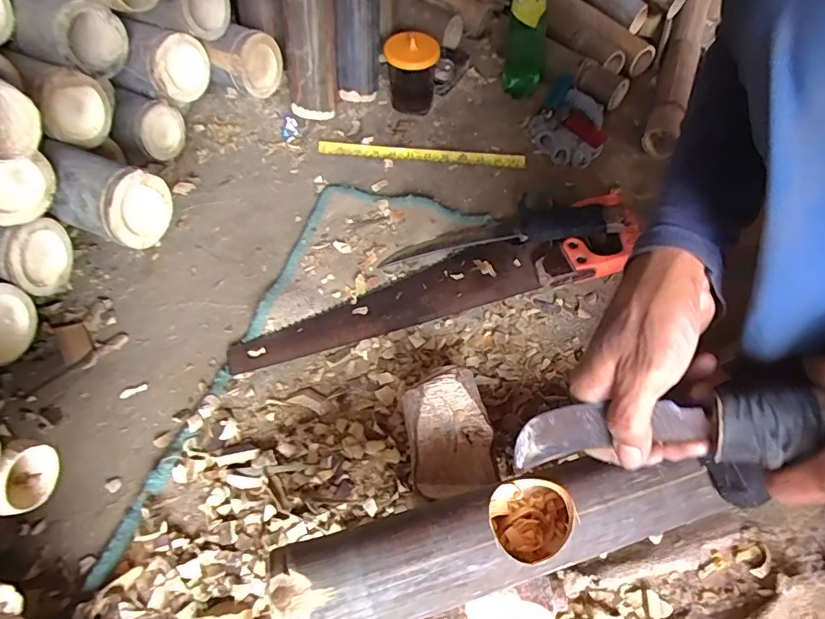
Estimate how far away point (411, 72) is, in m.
0.723
